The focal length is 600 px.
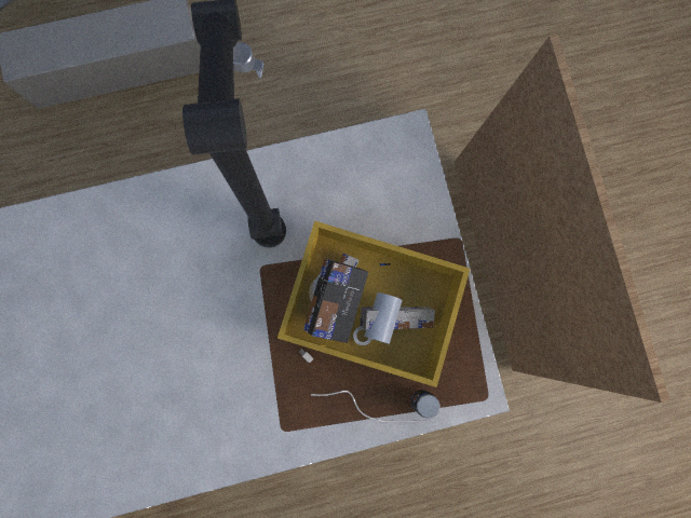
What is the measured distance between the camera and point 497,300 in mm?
2318

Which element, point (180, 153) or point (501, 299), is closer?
point (501, 299)

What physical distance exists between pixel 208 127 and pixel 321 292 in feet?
2.20

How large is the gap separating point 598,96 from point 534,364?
1.18 metres

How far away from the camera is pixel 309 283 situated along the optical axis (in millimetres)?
1583

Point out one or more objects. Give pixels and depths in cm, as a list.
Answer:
- box [336, 301]: 141.2 cm
- jar [425, 404]: 145.6 cm
- mug [384, 317]: 147.8 cm

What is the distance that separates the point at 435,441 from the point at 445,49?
1578 mm

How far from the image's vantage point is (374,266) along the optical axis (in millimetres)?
1594

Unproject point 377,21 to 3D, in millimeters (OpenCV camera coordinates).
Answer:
(132, -985, 2499)

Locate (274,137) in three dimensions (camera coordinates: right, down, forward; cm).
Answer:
(-28.4, -48.8, 242.6)

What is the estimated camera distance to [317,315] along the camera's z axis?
4.591 ft

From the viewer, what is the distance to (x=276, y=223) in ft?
4.78

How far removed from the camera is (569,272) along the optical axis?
160.5 cm

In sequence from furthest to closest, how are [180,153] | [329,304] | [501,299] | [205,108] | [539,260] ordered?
[180,153] → [501,299] → [539,260] → [329,304] → [205,108]

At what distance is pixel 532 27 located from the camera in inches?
99.11

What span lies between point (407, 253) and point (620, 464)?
1.47 meters

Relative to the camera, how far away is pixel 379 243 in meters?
1.48

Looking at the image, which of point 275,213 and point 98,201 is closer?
point 275,213
